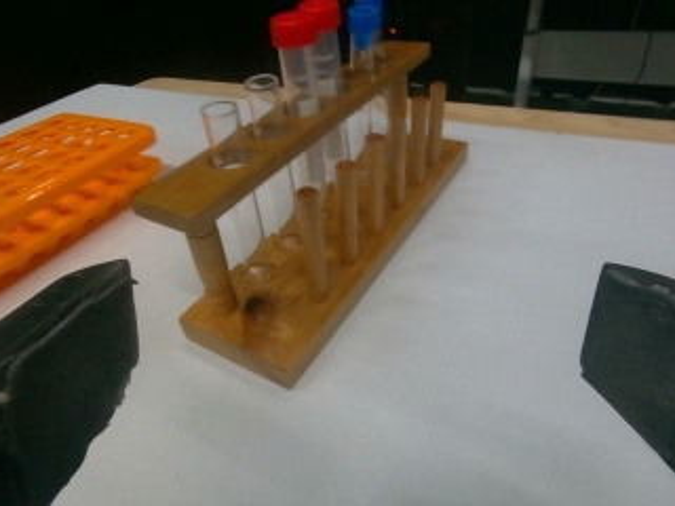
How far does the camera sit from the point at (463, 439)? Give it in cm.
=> 18.0 centimeters
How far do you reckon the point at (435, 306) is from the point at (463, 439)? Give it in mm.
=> 72 millimeters
